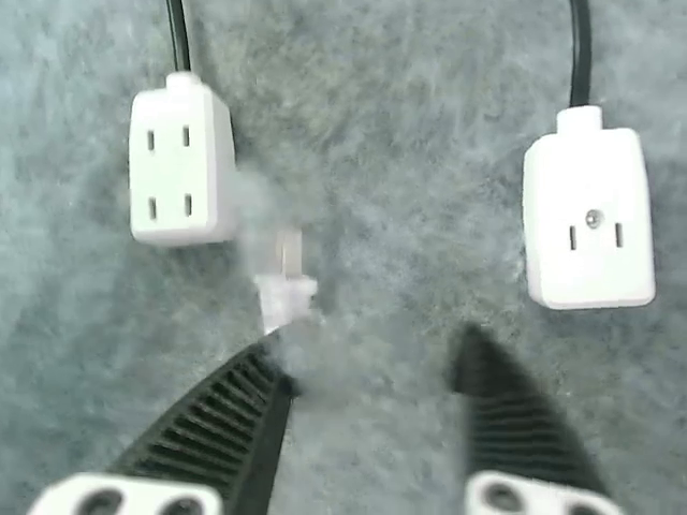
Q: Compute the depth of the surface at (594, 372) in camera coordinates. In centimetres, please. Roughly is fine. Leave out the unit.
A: 15
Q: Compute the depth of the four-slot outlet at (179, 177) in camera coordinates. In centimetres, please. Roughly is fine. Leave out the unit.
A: 15
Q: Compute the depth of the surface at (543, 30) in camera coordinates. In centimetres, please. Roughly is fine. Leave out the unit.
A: 16
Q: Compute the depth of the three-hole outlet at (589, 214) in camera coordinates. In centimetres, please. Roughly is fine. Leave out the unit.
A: 13
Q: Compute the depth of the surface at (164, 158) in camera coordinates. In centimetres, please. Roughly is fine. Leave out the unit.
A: 15
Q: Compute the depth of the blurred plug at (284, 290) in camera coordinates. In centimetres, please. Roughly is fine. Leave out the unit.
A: 16
